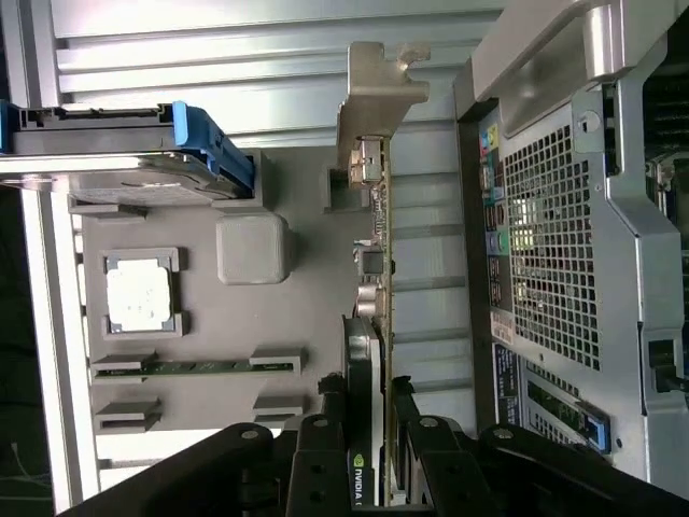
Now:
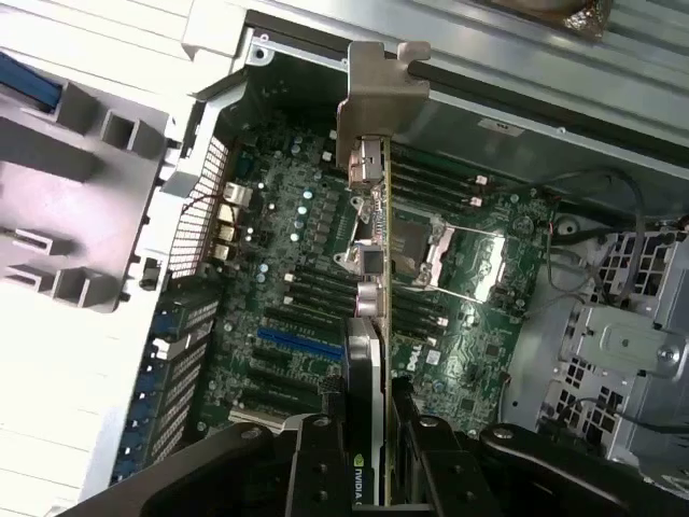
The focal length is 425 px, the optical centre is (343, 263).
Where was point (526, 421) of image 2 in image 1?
out of view
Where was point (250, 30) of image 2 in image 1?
out of view
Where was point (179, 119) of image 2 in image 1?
[587, 120]
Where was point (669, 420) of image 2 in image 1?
out of view
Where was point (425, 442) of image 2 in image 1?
on the gripper
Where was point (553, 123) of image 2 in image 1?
out of view
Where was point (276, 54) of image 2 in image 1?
out of view
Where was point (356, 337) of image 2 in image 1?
moved
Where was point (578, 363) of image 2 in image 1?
out of view
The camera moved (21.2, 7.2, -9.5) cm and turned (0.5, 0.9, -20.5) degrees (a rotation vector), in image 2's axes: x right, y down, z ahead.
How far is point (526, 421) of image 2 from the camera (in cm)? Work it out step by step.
In image 1: out of view, so can't triangulate
Estimated depth ≈ 43.1 cm
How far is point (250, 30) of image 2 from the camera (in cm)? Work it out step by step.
In image 1: out of view, so can't triangulate
Estimated depth ≈ 25.0 cm
